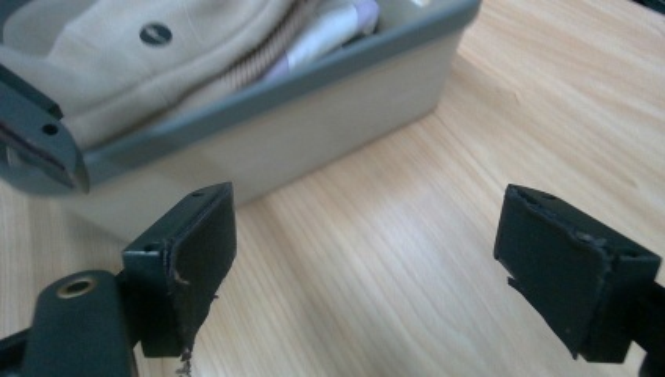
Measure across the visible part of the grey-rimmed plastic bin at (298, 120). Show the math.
Real span ≈ 21.9 cm
Edge pixels: (69, 208), (459, 36)
Span in the image = √((459 - 69)² + (208 - 36)²) = 426 px
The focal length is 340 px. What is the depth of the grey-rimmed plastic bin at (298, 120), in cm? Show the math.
Distance from the camera = focal length · real span / span in the image = 340 · 21.9 / 426 = 17.5 cm
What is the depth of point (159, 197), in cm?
17.1
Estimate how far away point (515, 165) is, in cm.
22.7
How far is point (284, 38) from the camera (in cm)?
20.9
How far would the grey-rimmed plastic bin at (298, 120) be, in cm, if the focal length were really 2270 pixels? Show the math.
Distance from the camera = focal length · real span / span in the image = 2270 · 21.9 / 426 = 116.7 cm
